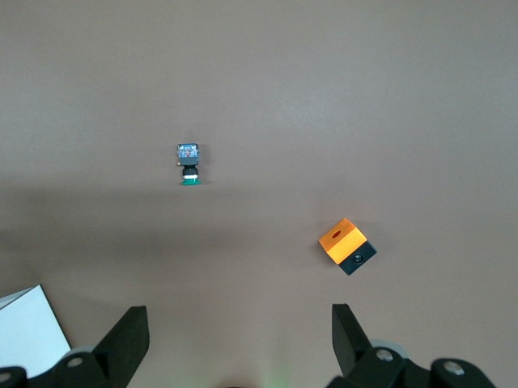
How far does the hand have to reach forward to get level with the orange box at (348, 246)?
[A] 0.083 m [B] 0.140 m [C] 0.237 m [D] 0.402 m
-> [D] 0.402 m
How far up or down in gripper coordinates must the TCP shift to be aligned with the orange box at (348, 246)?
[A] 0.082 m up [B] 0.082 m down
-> [B] 0.082 m down
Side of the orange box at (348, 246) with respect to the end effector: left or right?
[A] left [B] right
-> [B] right
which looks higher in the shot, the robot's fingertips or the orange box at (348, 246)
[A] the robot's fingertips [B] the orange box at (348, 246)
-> [B] the orange box at (348, 246)
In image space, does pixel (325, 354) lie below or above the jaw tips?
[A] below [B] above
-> [A] below
